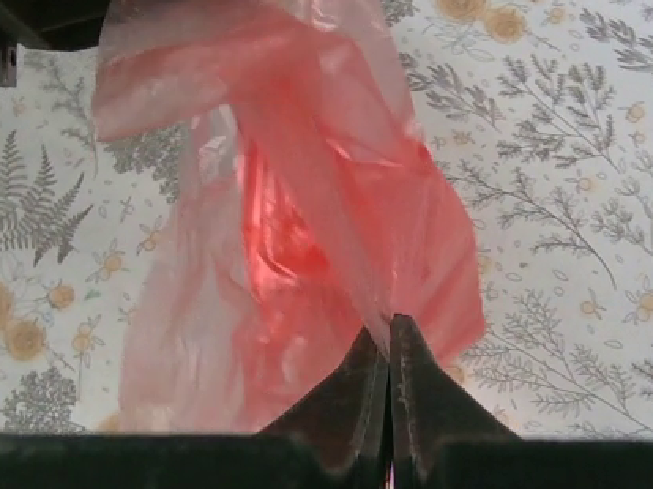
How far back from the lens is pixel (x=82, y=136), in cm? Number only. 50.5
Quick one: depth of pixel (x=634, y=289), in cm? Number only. 40.4
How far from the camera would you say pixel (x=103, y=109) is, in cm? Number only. 22.4
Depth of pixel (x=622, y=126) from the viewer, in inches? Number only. 17.1
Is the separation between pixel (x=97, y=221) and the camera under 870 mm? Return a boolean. true
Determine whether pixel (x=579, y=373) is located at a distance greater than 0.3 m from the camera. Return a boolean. true
